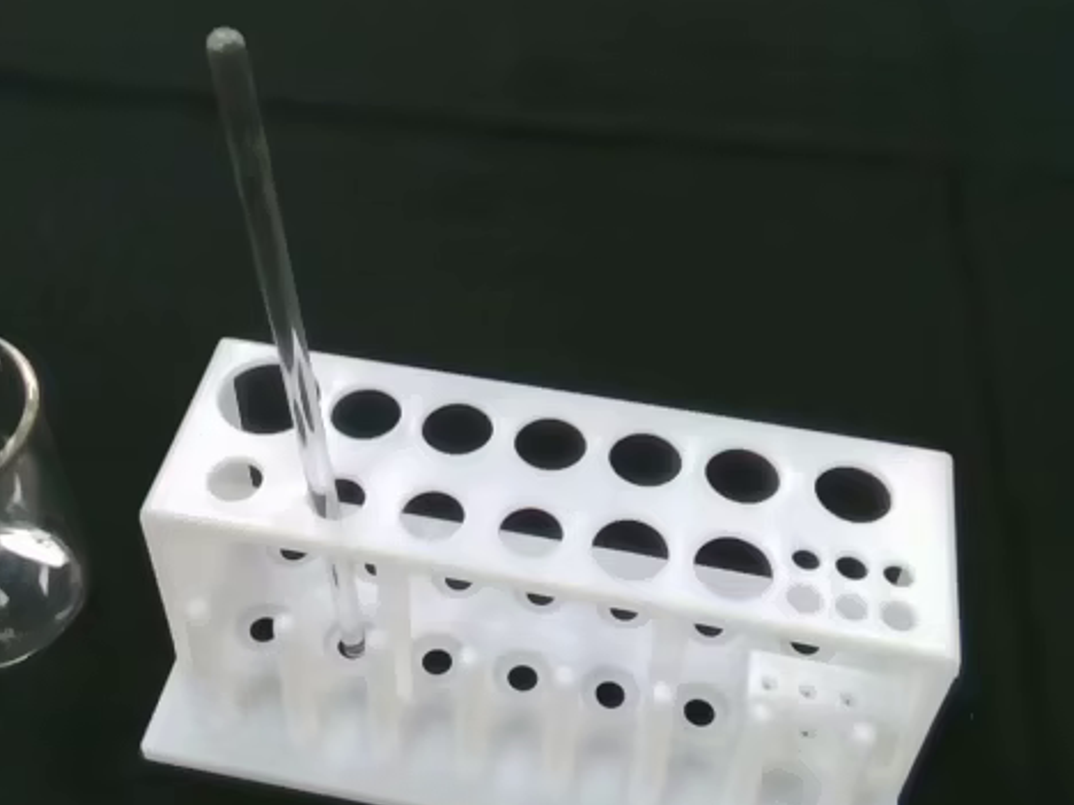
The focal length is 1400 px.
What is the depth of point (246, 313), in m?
0.58
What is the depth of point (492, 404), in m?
0.43
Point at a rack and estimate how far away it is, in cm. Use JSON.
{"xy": [655, 654], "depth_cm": 39.7}
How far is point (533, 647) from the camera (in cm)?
46.3
